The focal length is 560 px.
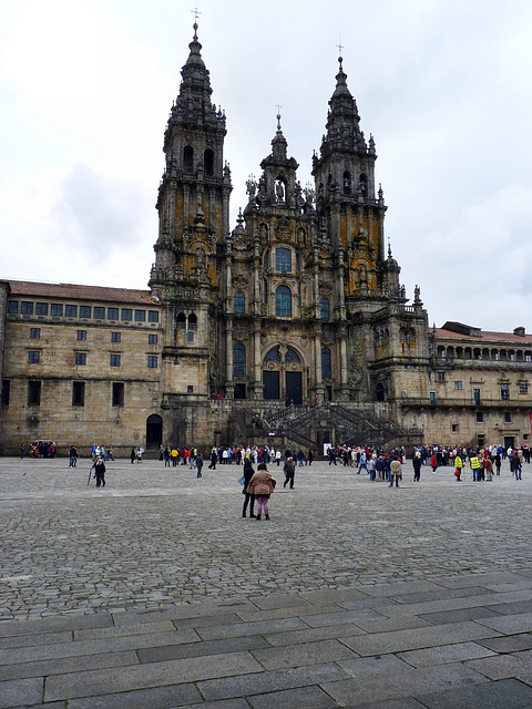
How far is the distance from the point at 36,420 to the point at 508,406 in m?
48.6

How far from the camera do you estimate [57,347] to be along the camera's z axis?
48.0 m

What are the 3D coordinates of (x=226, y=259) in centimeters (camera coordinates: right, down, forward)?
(-432, -1040, 6125)

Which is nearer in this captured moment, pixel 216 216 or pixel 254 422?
pixel 254 422

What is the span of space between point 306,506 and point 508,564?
8560 millimetres

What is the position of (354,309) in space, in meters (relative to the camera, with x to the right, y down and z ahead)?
(10.33, -5.26, 65.44)

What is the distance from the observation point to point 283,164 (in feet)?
220

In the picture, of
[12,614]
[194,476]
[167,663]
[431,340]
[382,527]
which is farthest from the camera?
[431,340]

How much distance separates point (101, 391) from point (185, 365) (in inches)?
315

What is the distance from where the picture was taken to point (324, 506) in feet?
57.7

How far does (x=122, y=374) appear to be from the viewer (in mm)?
49562

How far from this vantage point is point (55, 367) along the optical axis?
4784 cm

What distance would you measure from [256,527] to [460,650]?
27.2ft

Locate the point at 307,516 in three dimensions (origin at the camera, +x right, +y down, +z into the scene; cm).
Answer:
(115, 449, 1545)

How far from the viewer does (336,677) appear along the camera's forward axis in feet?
17.1

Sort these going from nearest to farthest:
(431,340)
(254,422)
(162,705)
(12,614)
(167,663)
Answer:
(162,705) < (167,663) < (12,614) < (254,422) < (431,340)

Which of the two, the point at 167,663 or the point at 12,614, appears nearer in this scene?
the point at 167,663

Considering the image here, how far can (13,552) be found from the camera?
10.6 metres

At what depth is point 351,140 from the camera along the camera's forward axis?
7212 cm

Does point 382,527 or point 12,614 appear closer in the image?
point 12,614

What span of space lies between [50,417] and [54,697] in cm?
4546

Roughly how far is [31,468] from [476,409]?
46228 millimetres

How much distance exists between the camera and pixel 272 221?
64.6 m
